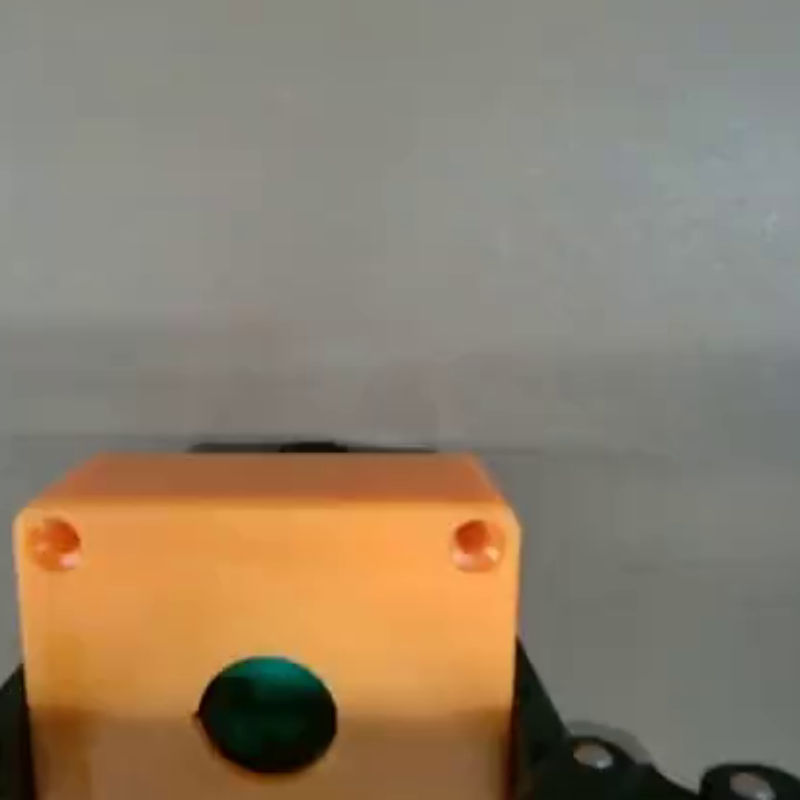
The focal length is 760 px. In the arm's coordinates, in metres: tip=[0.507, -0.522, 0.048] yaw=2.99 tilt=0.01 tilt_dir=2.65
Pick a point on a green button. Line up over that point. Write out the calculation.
Green button: at (266, 717)
Spot straight below the gripper: (287, 654)
Offset right in the image ≈ -0.001 m
Offset up in the image ≈ 0.006 m, after correcting for the viewing angle (in raw pixels, the point is below the landing spot)
Image right, in the arm's axes = (cos(yaw), sin(yaw)) = (cos(2.99), sin(2.99)) = (-0.989, 0.151)
Image up, in the arm's axes = (-sin(yaw), cos(yaw)) = (-0.151, -0.989)
Move = offset right × image right + offset up × image up = -0.001 × (-0.989, 0.151) + 0.006 × (-0.151, -0.989) = (0.000, -0.006) m
Goal = tip + move = (0.507, -0.522) + (0.000, -0.006) = (0.507, -0.528) m
Distance to move = √(0.000² + (-0.006)²) = 0.006 m
Lined up before moving (within 0.02 m)? 0.006 < 0.02, so yes
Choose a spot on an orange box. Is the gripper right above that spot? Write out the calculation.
Orange box: at (266, 615)
Spot straight below the gripper: (287, 654)
Offset right in the image ≈ -0.001 m
Offset up in the image ≈ 0.024 m
Image right, in the arm's axes = (cos(yaw), sin(yaw)) = (cos(2.99), sin(2.99)) = (-0.989, 0.151)
Image up, in the arm's axes = (-sin(yaw), cos(yaw)) = (-0.151, -0.989)
Move = offset right × image right + offset up × image up = -0.001 × (-0.989, 0.151) + 0.024 × (-0.151, -0.989) = (-0.003, -0.024) m
Goal = tip + move = (0.507, -0.522) + (-0.003, -0.024) = (0.504, -0.546) m
Distance to move = √((-0.003)² + (-0.024)²) = 0.024 m
Lined up (within 0.02 m)? 0.024 ≥ 0.02, so no
